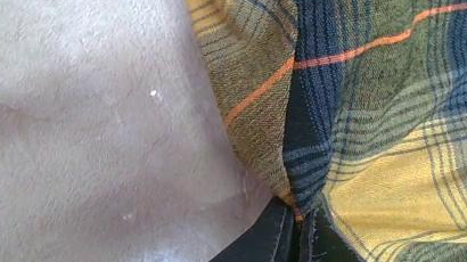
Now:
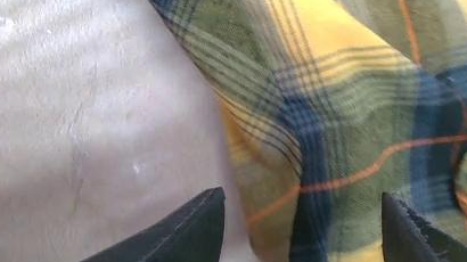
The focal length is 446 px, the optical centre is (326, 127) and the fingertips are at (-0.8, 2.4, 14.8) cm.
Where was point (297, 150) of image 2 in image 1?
[291, 3]
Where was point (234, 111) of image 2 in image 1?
out of view
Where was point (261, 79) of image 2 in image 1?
out of view
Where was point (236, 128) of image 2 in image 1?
out of view
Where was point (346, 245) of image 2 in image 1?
[352, 147]
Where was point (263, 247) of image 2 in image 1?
[247, 156]
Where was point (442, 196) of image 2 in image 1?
out of view
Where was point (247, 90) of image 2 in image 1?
out of view
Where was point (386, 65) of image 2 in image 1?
out of view
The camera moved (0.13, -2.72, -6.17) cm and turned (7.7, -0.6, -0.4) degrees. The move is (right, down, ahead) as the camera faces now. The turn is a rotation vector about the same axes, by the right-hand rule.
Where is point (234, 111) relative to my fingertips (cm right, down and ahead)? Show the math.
In image 1: out of view, so can't triangulate
Depth by eye ≈ 17.3 cm
Right of the camera = (x - centre x) · depth / focal length = (234 - 326) · 17.3 / 446 = -3.6 cm
Down from the camera = (y - centre y) · depth / focal length = (111 - 127) · 17.3 / 446 = -0.6 cm
From the fingertips = (right, down, depth) - fingertips = (-3.6, -0.6, 17.3) - (-0.8, 2.4, 14.8) = (-2.8, -3.0, 2.5) cm
If I closed now, would that point be between the fingertips? no
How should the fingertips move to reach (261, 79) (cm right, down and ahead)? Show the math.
In image 1: out of view, so can't triangulate
Depth by eye ≈ 16.8 cm
Right of the camera = (x - centre x) · depth / focal length = (261 - 326) · 16.8 / 446 = -2.4 cm
Down from the camera = (y - centre y) · depth / focal length = (79 - 127) · 16.8 / 446 = -1.8 cm
From the fingertips = (right, down, depth) - fingertips = (-2.4, -1.8, 16.8) - (-0.8, 2.4, 14.8) = (-1.6, -4.2, 2.0) cm
If I closed now, would that point be between the fingertips? no
